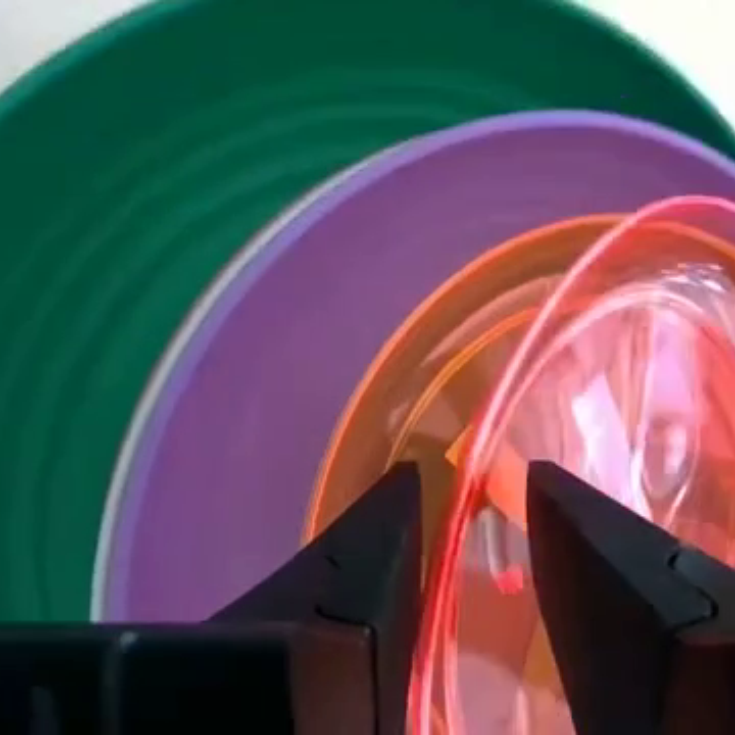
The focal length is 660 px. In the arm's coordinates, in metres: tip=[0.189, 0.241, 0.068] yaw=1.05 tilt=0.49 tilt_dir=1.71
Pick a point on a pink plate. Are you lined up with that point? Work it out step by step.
Pink plate: at (668, 409)
Going straight down, the gripper lands at: (437, 461)
Gap right in the image: about 0.061 m
Gap up in the image: about 0.008 m
Image right, in the arm's axes = (cos(yaw), sin(yaw)) = (cos(1.05), sin(1.05)) = (0.498, 0.867)
Image up, in the arm's axes = (-sin(yaw), cos(yaw)) = (-0.867, 0.498)
Move = gap right * image right + gap up * image up = 0.061 * (0.498, 0.867) + 0.008 * (-0.867, 0.498) = (0.023, 0.057) m
Target = tip + move = (0.189, 0.241) + (0.023, 0.057) = (0.212, 0.298) m
Length of the move = sqrt(0.023^2 + 0.057^2) = 0.061 m
Lined up (within 0.02 m)? 0.061 >= 0.02, so no
